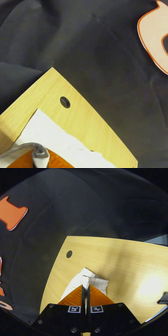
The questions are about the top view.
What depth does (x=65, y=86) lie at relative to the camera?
0.608 meters

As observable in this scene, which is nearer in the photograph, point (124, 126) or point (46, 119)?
point (46, 119)

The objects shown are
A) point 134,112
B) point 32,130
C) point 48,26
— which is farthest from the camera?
point 134,112

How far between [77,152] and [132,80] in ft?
1.329

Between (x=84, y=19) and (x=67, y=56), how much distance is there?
21.5cm

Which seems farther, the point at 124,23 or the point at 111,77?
the point at 111,77

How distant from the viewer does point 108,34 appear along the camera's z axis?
17.49 inches

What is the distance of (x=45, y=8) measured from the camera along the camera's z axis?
377 mm

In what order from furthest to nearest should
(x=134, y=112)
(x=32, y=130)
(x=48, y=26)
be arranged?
(x=134, y=112)
(x=48, y=26)
(x=32, y=130)

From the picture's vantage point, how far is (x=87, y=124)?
1.849 feet

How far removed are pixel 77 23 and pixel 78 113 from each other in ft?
1.469

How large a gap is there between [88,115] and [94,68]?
0.892 ft

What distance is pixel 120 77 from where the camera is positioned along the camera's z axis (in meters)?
0.531

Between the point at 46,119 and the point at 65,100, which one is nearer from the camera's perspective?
the point at 46,119

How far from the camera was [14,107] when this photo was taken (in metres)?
0.311

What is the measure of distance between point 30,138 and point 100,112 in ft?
1.562

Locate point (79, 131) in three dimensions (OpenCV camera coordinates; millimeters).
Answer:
(-8, 229, 485)

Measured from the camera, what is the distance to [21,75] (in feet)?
1.825

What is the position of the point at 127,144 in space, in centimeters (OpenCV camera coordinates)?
(36.9, 47.2, 77.2)

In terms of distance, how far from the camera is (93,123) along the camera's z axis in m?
0.613

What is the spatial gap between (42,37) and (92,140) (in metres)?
0.575

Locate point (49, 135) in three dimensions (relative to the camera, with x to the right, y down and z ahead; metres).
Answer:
(-0.102, 0.188, 0.346)

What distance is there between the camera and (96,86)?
0.606 metres
